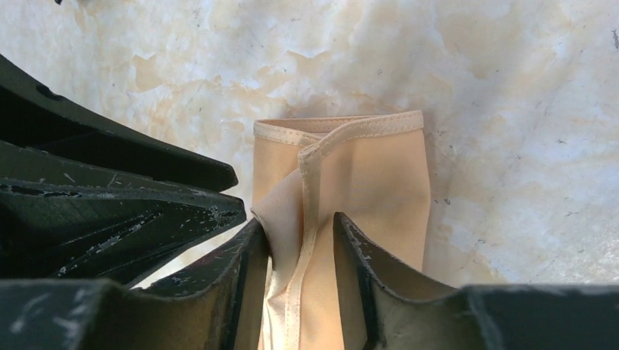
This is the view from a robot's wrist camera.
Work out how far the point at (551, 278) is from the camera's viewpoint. approximately 13.2 cm
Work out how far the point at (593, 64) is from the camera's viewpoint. approximately 12.2 cm
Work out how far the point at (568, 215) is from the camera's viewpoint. approximately 12.8 cm
